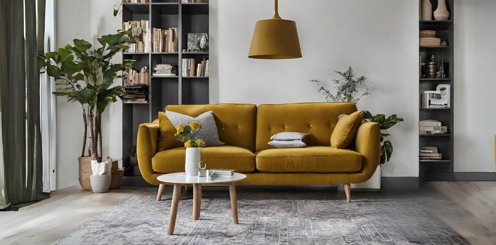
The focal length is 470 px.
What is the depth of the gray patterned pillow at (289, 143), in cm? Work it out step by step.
Edge pixels: (268, 144), (305, 143)
Actual span ≈ 36.1 cm
Span in the image = sqrt((305 - 268)^2 + (144 - 143)^2) = 37 px
Distance = focal length * actual span / span in the image = 470 * 36.1 / 37 = 458.6 cm
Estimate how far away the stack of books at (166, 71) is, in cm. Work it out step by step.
Edge pixels: (153, 70), (177, 70)
Actual span ≈ 27.3 cm
Span in the image = 177 - 153 = 24 px
Distance = focal length * actual span / span in the image = 470 * 27.3 / 24 = 534.6 cm
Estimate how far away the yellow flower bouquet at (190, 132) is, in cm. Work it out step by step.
Edge pixels: (178, 124), (204, 145)
Actual span ≈ 24.6 cm
Span in the image = sqrt((204 - 178)^2 + (145 - 124)^2) = 33 px
Distance = focal length * actual span / span in the image = 470 * 24.6 / 33 = 350.4 cm
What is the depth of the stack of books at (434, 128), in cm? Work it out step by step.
Edge pixels: (418, 127), (447, 127)
Actual span ≈ 34.7 cm
Span in the image = 447 - 418 = 29 px
Distance = focal length * actual span / span in the image = 470 * 34.7 / 29 = 562.4 cm
